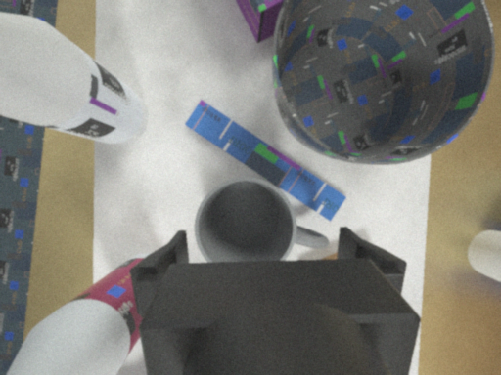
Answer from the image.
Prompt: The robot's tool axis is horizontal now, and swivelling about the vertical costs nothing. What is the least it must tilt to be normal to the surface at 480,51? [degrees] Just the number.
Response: 3

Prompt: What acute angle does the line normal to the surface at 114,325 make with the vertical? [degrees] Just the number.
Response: 90

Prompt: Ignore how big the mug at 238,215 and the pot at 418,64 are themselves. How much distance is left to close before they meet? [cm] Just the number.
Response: 4

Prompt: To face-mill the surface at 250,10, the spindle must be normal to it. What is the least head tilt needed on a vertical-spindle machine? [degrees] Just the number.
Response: 90

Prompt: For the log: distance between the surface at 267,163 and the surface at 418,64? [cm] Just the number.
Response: 17

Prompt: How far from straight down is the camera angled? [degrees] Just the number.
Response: 3

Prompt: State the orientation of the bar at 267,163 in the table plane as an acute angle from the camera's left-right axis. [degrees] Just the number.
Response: 34

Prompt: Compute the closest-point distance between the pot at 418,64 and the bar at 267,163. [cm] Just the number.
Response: 2

